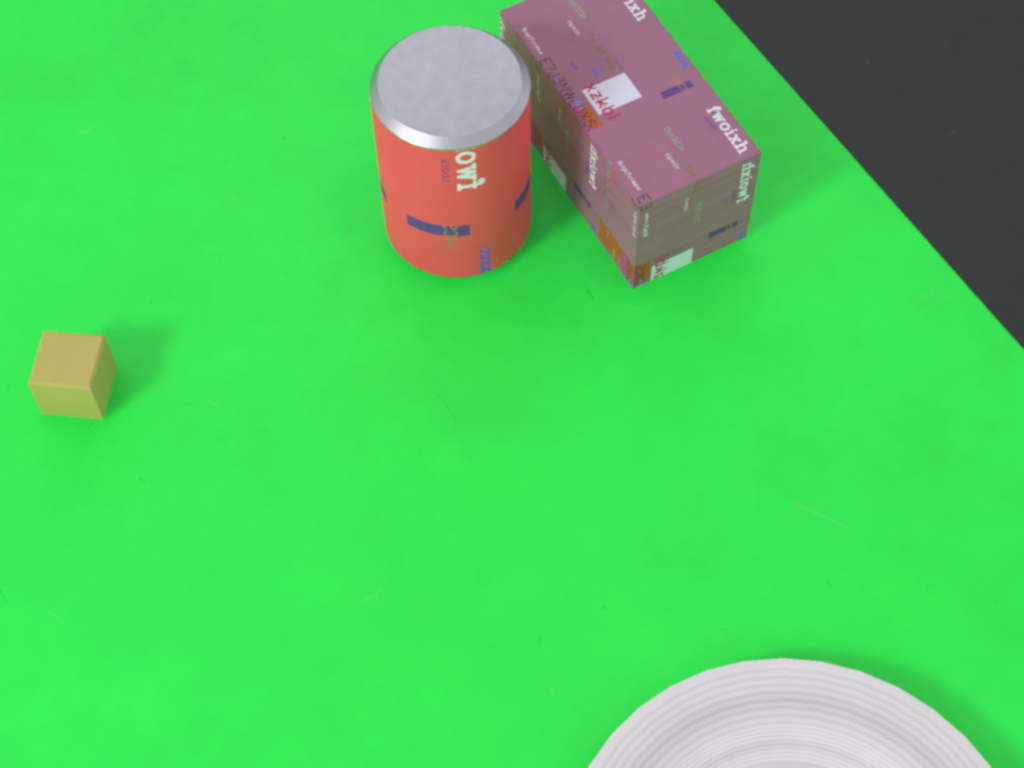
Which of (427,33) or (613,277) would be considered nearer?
(427,33)

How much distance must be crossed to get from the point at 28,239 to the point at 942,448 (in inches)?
18.30

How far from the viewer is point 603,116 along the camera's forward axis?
0.843m

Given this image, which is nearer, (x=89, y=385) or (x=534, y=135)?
(x=89, y=385)

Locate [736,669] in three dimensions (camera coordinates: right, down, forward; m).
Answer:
(0.096, 0.123, 0.756)

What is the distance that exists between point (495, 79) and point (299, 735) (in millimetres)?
306

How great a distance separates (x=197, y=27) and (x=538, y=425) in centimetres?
31.3

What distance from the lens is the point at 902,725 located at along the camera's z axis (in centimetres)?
74.5

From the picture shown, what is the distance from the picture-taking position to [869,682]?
75.2 centimetres

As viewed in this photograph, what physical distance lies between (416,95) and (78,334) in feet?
0.643

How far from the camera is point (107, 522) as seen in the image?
0.812 m

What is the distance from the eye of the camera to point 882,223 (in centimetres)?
89.5

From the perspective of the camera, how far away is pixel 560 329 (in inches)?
34.01

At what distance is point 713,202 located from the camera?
0.846 metres

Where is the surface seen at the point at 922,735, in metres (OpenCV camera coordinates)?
(0.173, 0.148, 0.742)

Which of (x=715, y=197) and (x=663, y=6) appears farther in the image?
(x=663, y=6)

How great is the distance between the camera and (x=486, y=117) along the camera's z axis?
792 mm
